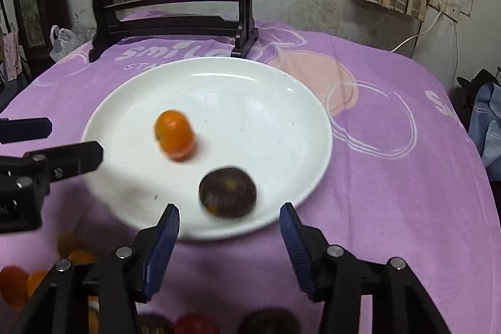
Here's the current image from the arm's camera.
In the camera view, which way is the small orange fruit @ column 174, row 134 from the white plate @ column 255, row 119: left or right?
left

Does the small orange fruit @ column 174, row 134 have a width below 6.8 cm?
yes

